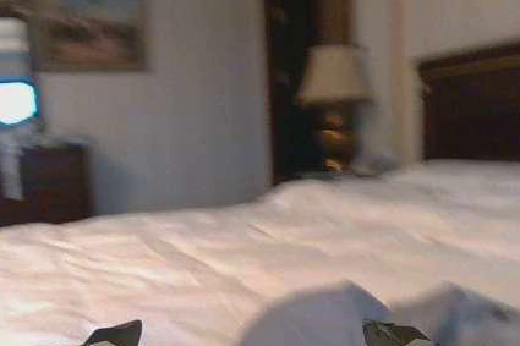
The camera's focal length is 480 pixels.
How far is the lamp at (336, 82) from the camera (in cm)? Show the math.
Physical size ≈ 57.6 cm
Endpoints: (320, 144), (346, 46)
Size in the image = √((346 − 320)² + (144 − 46)²) = 101 px
Distance from the camera = focal length × physical size ÷ size in the image = 480 × 57.6 ÷ 101 = 273.7 cm
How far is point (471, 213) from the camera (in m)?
1.22
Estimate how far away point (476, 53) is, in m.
2.16
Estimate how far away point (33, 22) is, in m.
3.32
